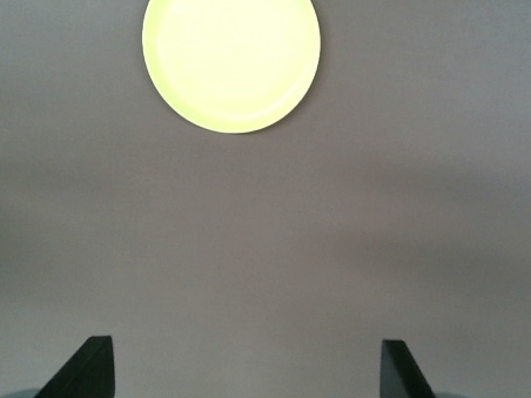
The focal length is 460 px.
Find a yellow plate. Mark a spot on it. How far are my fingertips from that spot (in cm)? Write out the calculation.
Where the fingertips would meet: at (252, 349), depth ≈ 16.4 cm
Yellow plate: at (230, 38), depth ≈ 48.2 cm
Ahead = object depth - fingertip depth = 48.2 - 16.4 = 31.8 cm
Right of the fingertips ≈ -4.4 cm
Down from the fingertips ≈ -21.4 cm
Straight-line distance = √(ahead² + right² + down²) = √(31.8² + (-4.4)² + (-21.4)²) = 38.6 cm
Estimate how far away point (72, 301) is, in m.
0.580
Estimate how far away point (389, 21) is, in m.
0.476
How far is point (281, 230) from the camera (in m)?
0.544
